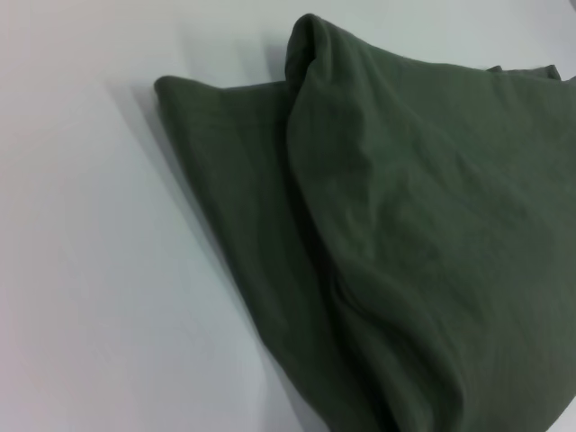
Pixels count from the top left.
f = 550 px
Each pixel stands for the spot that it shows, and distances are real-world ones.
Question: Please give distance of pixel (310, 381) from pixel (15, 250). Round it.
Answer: Best guess: 11 cm.

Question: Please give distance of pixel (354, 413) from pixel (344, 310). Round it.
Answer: Best guess: 4 cm.

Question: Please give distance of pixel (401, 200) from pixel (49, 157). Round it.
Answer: Best guess: 15 cm.

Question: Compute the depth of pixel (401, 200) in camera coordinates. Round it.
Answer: About 25 cm.

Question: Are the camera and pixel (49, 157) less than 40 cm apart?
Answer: yes

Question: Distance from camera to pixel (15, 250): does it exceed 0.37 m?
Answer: no

